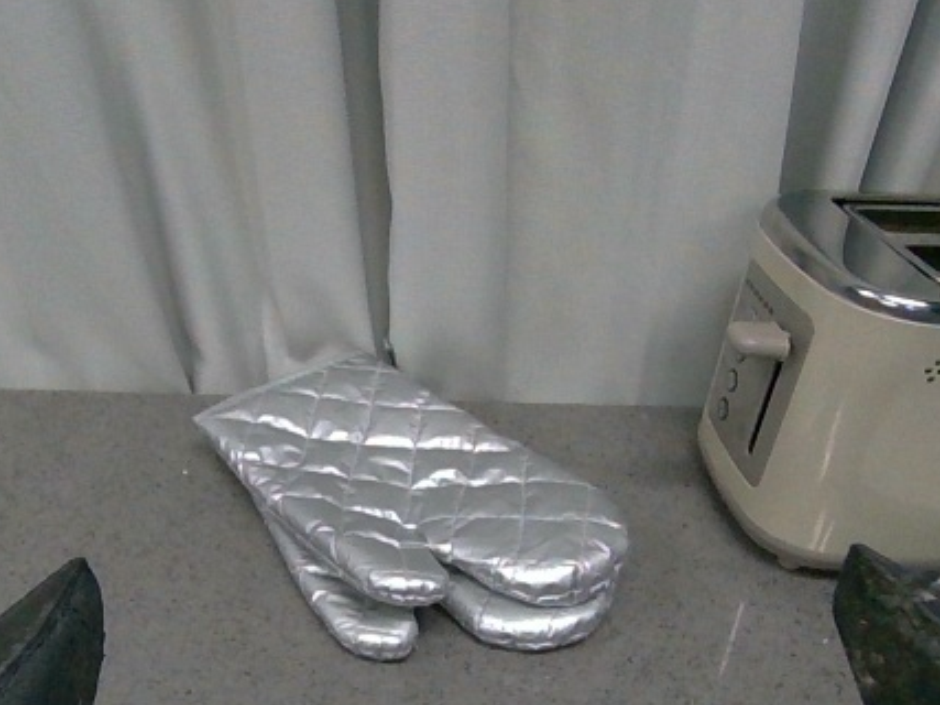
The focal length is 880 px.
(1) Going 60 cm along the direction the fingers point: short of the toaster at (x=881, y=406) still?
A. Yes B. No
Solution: B. No
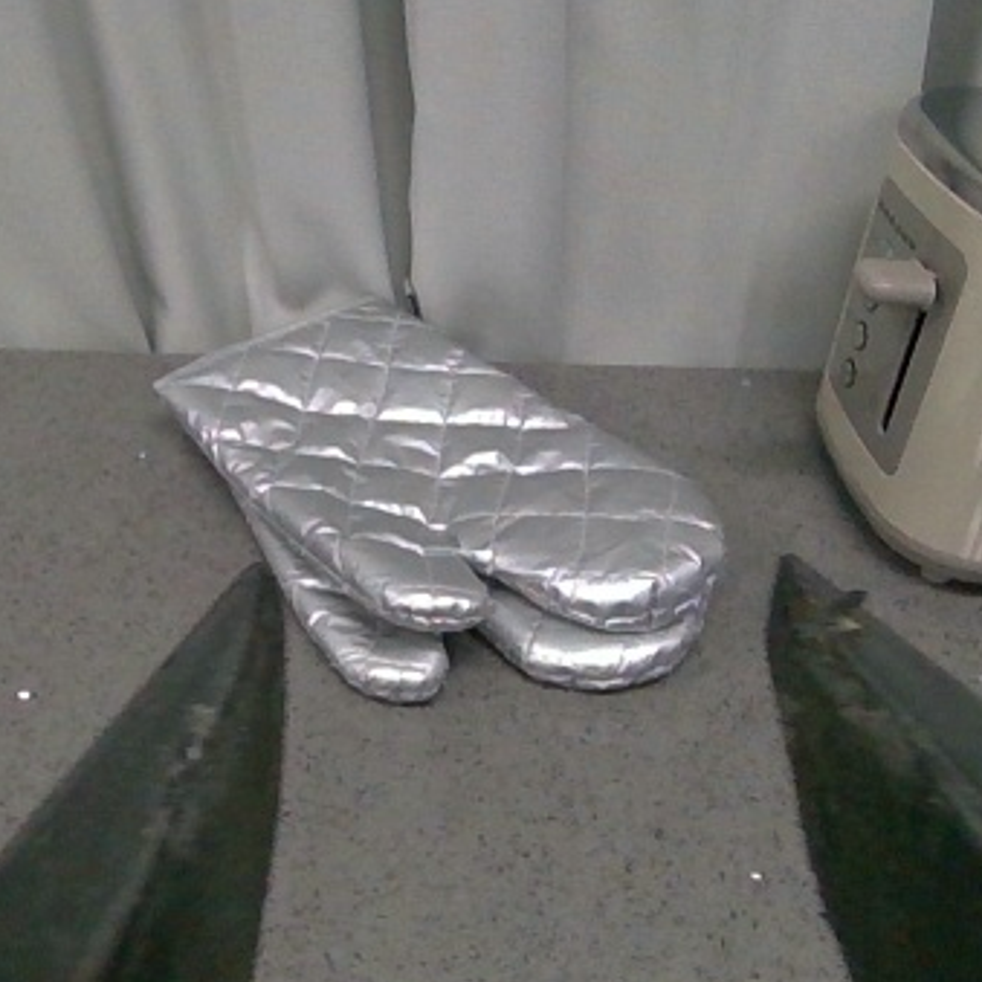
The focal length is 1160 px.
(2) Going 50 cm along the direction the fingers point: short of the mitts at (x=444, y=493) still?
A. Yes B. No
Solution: B. No
